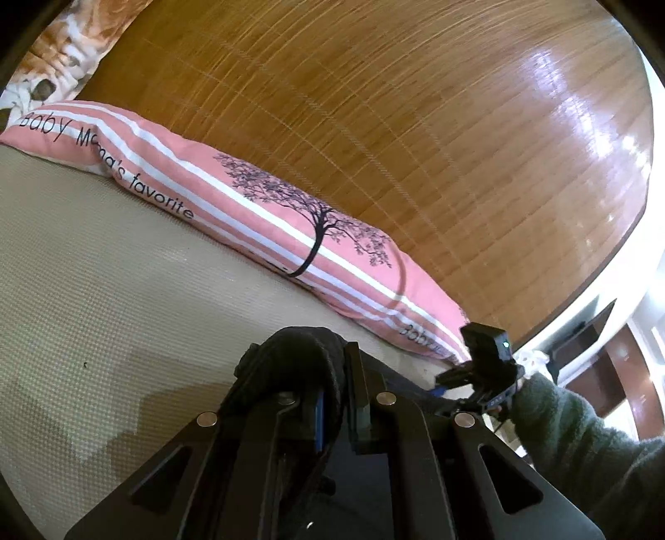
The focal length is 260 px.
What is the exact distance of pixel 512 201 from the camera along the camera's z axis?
449 millimetres

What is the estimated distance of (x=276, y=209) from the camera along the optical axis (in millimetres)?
240

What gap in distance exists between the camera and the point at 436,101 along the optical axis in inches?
12.22

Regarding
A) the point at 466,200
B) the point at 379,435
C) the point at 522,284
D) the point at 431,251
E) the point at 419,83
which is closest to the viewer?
the point at 379,435

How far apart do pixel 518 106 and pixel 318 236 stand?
0.461 metres

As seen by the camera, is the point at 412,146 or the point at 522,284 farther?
the point at 522,284

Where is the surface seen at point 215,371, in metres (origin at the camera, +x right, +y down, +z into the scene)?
(-0.088, 0.068, 0.167)

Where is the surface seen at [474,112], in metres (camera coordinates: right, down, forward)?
(0.243, -0.290, 0.320)

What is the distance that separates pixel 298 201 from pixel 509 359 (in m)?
0.367

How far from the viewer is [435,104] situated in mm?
315

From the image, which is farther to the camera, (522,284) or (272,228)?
(522,284)

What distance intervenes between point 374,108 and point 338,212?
18.3 centimetres

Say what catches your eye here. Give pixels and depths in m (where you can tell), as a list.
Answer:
- beige bed (104,270)
- black pants (291,357)
- pink striped pillow (266,208): 0.232 m

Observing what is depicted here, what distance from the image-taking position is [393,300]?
33.5 cm

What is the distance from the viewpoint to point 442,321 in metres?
0.427

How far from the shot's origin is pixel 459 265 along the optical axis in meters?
0.576

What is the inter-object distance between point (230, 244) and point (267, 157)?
7.76 inches

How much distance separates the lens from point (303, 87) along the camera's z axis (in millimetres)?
288
